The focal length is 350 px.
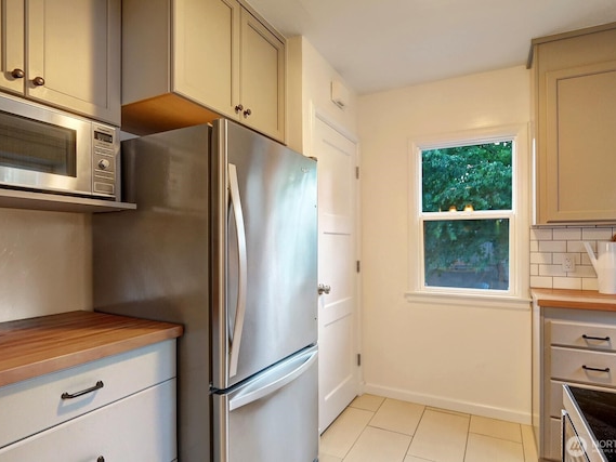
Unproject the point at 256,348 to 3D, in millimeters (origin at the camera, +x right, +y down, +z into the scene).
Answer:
(-207, 473, 1404)

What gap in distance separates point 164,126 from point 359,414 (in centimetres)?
230

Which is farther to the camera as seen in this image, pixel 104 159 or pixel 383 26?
pixel 383 26

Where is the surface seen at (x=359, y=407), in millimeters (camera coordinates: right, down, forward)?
(399, 1344, 2641)

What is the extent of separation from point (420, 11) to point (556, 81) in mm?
963

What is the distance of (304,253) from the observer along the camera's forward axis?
1.76 metres

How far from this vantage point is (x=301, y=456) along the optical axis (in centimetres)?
171

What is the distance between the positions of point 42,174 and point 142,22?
28.6 inches

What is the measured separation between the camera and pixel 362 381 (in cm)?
288

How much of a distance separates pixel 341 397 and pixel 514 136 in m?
2.25

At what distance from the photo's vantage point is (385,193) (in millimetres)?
2820

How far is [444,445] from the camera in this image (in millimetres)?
2119

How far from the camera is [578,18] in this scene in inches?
74.4

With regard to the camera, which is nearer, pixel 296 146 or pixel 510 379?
pixel 296 146

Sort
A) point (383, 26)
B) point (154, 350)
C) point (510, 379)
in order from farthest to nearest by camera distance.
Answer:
point (510, 379) → point (383, 26) → point (154, 350)

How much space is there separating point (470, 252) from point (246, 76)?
6.57 ft

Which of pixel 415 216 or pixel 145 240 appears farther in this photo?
pixel 415 216

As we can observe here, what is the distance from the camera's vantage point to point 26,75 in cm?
117

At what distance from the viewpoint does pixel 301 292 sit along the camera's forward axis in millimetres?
1727

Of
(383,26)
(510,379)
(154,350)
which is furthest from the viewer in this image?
(510,379)

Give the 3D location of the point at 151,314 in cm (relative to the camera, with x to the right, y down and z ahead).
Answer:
(-63, 33, 141)

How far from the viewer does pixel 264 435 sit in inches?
56.9

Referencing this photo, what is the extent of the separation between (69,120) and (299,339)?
1.31 meters
